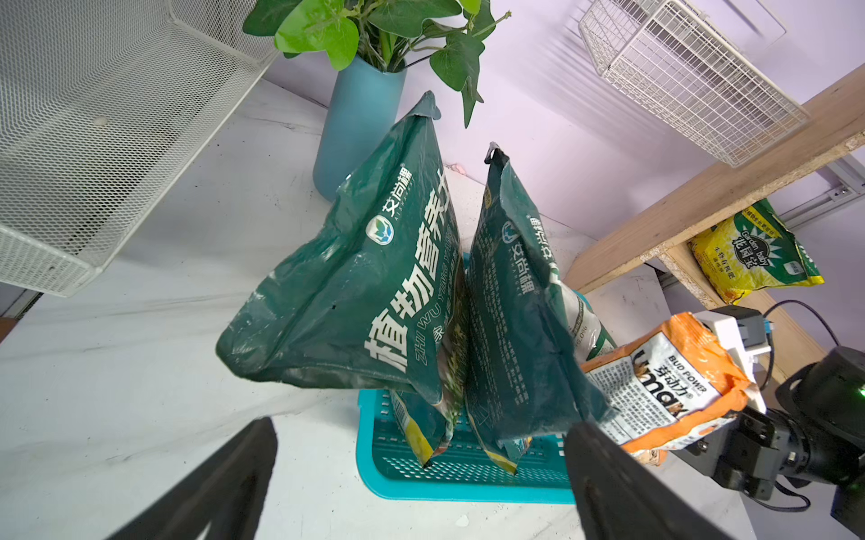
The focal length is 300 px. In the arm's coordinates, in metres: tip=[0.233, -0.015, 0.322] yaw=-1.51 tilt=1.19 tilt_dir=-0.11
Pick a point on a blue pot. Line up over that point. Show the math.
Blue pot: pixel (367, 91)
Where the gripper would land: (314, 503)
Error right in the picture ≈ -0.046 m (measured parallel to the ground, though from here the point appears right of the landing spot)
Error up in the picture ≈ 0.341 m
Picture right, in the arm's axes = (cos(yaw), sin(yaw)) = (cos(-1.51), sin(-1.51)) = (0.061, -0.998)
Picture up, in the arm's axes = (-sin(yaw), cos(yaw)) = (0.998, 0.061)
Move = error right × picture right + error up × picture up = -0.046 × (0.061, -0.998) + 0.341 × (0.998, 0.061) = (0.338, 0.067) m
Target = tip + move = (0.233, -0.015) + (0.338, 0.067) = (0.571, 0.052) m
Distance to move = √(0.338² + 0.067²) = 0.345 m
Lined up before the move (within 0.02 m)? 0.345 ≥ 0.02, so no
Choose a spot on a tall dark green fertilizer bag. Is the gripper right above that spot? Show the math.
Tall dark green fertilizer bag: pixel (524, 347)
Where the gripper would land: (314, 503)
Error right in the picture ≈ 0.056 m
Error up in the picture ≈ 0.044 m
Picture right, in the arm's axes = (cos(yaw), sin(yaw)) = (cos(-1.51), sin(-1.51)) = (0.061, -0.998)
Picture up, in the arm's axes = (-sin(yaw), cos(yaw)) = (0.998, 0.061)
Move = error right × picture right + error up × picture up = 0.056 × (0.061, -0.998) + 0.044 × (0.998, 0.061) = (0.047, -0.053) m
Target = tip + move = (0.233, -0.015) + (0.047, -0.053) = (0.280, -0.068) m
Distance to move = √(0.047² + (-0.053)²) = 0.071 m
Lined up (within 0.02 m)? 0.071 ≥ 0.02, so no
